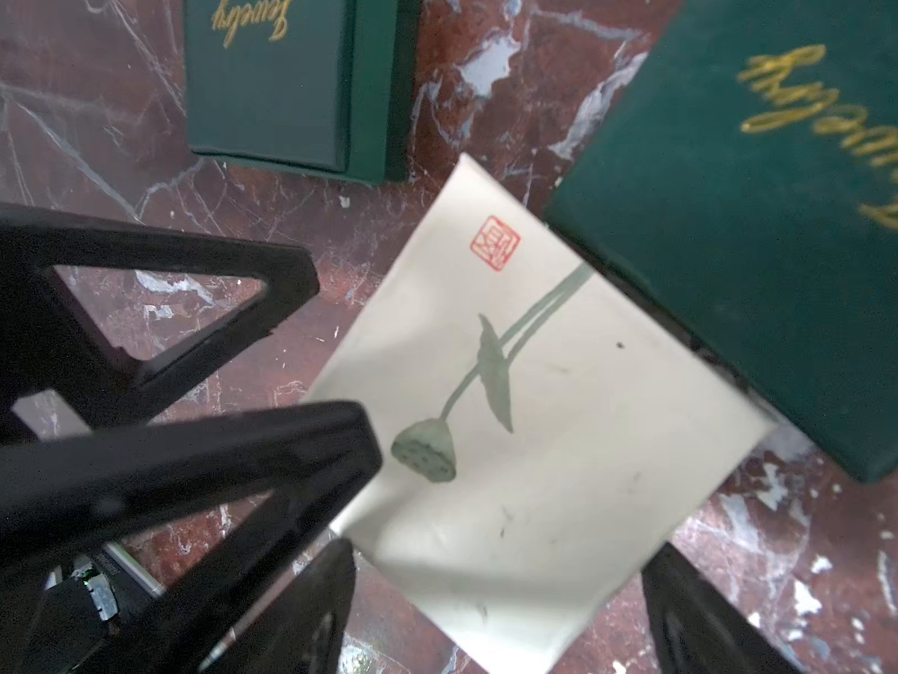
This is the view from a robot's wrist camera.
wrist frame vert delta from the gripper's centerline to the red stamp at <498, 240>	2.7 inches up
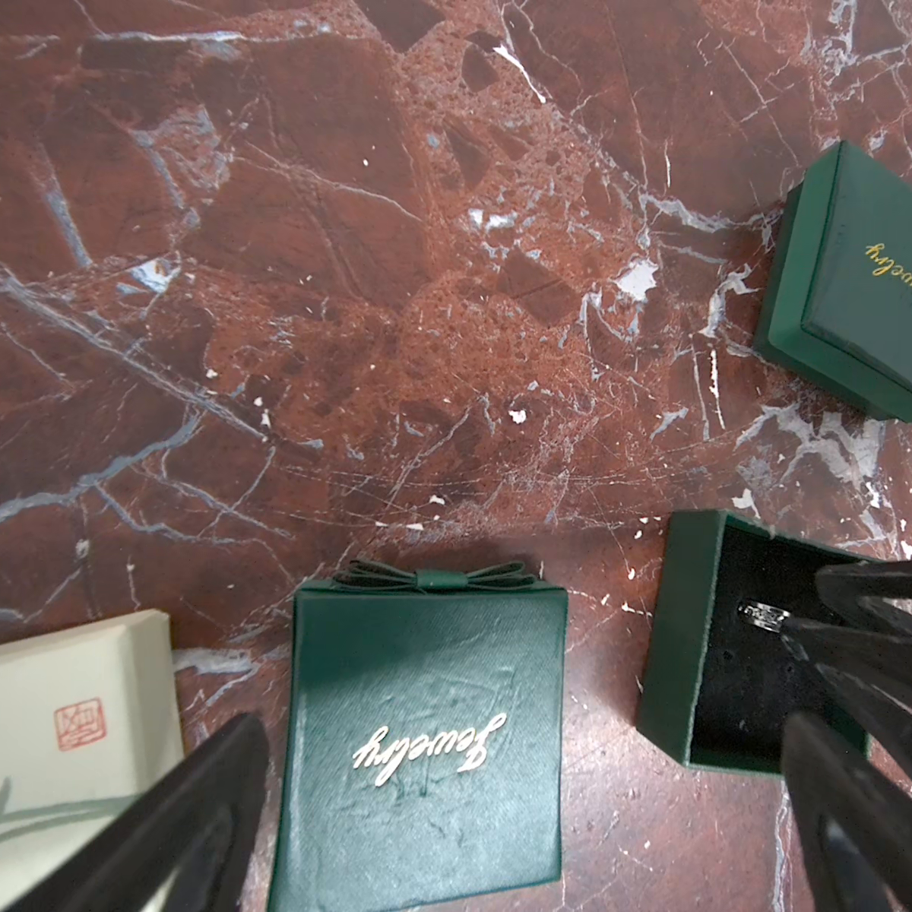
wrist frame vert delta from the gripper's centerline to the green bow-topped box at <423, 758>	2.1 inches down
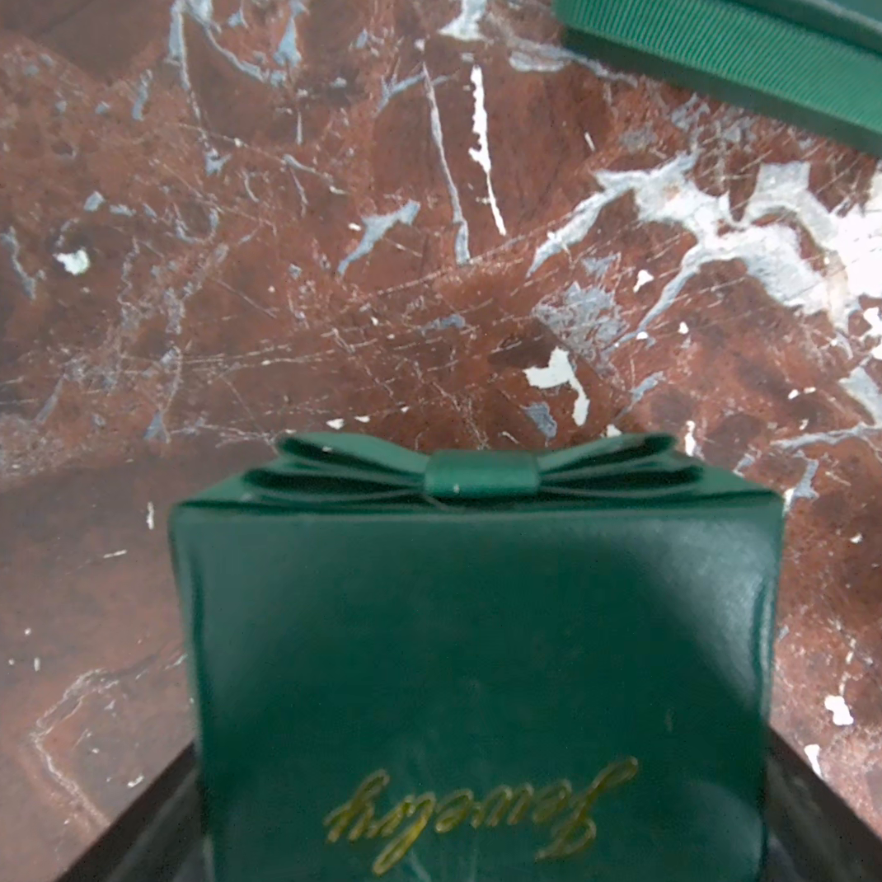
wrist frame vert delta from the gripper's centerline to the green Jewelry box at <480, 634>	1.2 inches up
